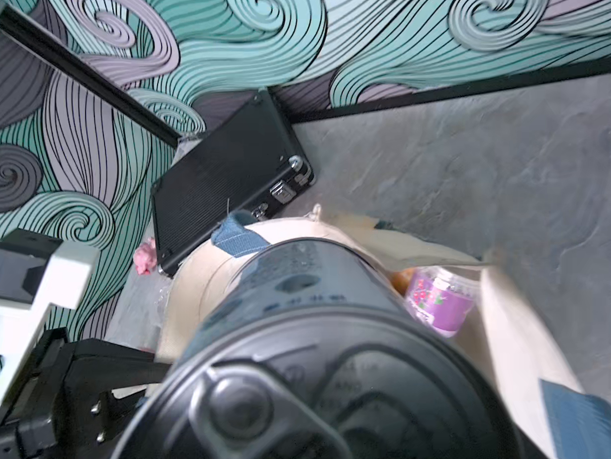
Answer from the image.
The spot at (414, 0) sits 40.1 cm from the camera.
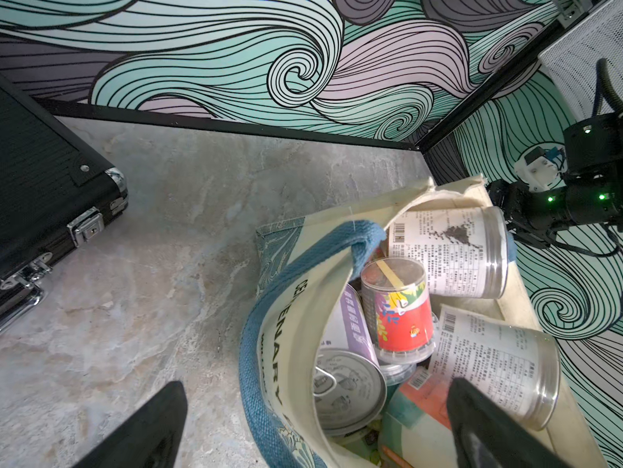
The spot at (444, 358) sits 25.3 cm from the camera.
